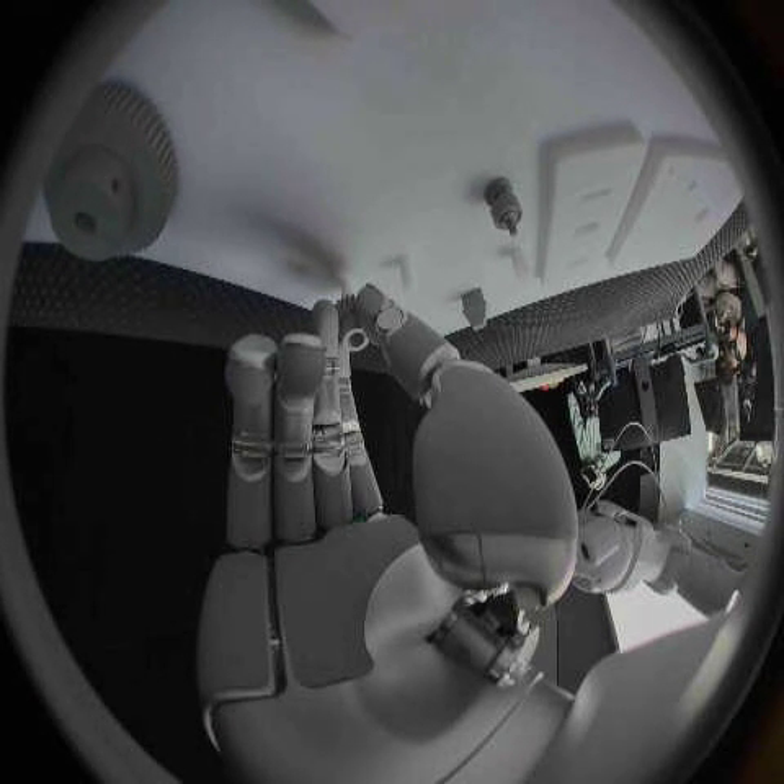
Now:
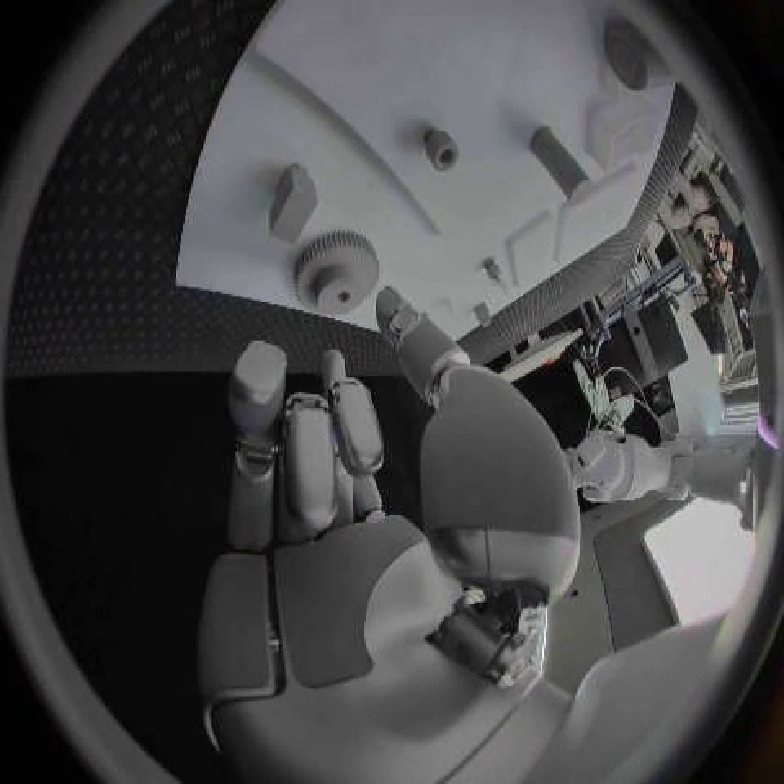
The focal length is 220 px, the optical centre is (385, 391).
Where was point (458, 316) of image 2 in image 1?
[432, 300]
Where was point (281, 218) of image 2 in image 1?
moved
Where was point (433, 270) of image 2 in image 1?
[348, 166]
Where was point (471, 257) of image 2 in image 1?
[451, 155]
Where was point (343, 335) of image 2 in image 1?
[213, 296]
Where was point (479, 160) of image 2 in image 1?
out of view
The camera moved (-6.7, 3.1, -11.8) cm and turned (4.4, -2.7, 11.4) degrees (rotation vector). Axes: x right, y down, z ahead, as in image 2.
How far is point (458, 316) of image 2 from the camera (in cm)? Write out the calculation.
In image 1: (432, 300)
Lens distortion: too large to triangulate
Estimated depth ≈ 29.6 cm
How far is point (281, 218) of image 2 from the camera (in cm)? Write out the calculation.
In image 1: it moved, so can't triangulate
Estimated depth ≈ 7.4 cm
